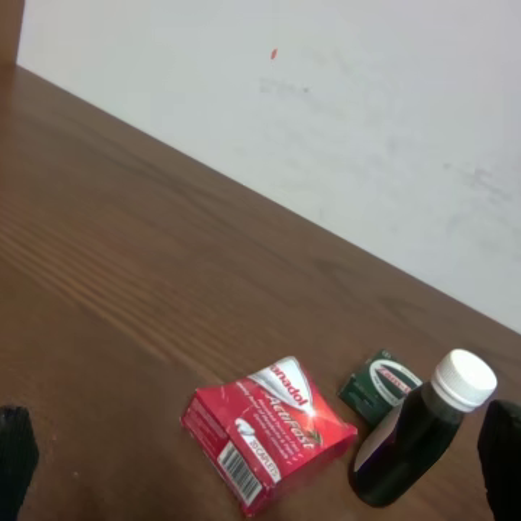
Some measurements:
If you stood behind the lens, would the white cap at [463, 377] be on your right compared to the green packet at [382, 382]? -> yes
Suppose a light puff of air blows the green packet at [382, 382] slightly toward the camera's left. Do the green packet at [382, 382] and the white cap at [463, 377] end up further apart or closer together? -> further apart
